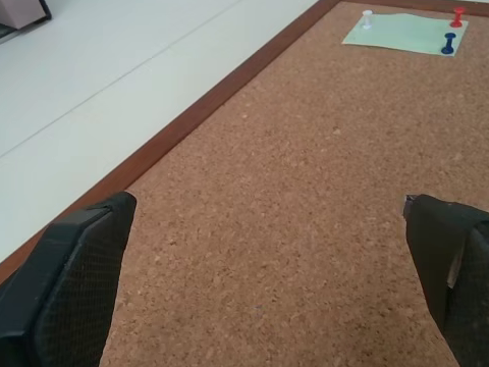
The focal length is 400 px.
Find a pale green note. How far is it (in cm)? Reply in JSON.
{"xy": [399, 32], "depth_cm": 28.5}
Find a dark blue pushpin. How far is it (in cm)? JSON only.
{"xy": [447, 50], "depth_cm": 25.3}
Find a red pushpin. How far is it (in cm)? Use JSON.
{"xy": [455, 23], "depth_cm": 27.4}
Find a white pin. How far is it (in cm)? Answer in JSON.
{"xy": [368, 13], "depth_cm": 30.0}
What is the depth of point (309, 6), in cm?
36.7
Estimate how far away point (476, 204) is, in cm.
16.9
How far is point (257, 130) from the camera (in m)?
0.232
